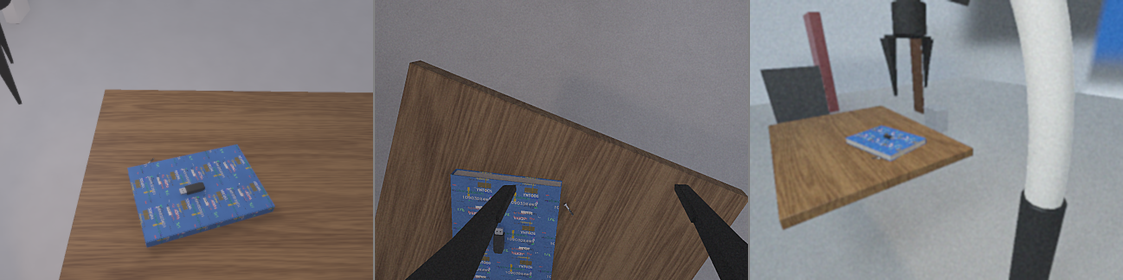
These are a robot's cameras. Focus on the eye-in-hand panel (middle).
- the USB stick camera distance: 44.1 cm
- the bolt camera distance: 44.7 cm
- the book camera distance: 44.3 cm
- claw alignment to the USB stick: 14.9 cm to the left, 21.9 cm down
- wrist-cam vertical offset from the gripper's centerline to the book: 19.5 cm down
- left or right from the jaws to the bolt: Left
